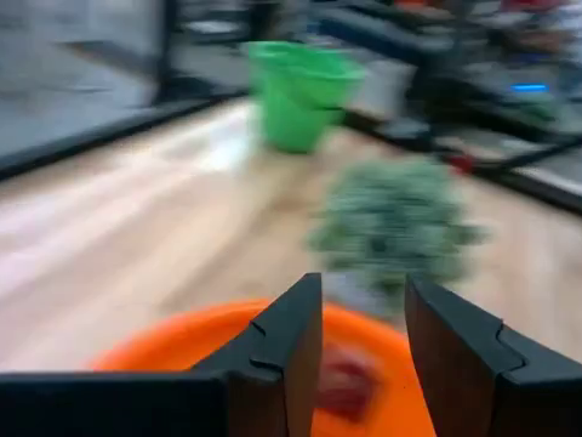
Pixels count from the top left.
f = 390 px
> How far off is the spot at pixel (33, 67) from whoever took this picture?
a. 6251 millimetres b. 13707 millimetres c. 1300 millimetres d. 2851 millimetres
d
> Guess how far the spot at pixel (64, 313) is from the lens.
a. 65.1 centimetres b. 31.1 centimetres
b
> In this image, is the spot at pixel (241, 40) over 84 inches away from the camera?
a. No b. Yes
b
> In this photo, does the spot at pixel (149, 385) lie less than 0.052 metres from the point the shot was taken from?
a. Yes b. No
a
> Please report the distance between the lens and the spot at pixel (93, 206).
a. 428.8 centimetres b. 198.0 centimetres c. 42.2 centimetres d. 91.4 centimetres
c
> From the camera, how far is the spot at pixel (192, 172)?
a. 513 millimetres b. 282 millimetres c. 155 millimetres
a
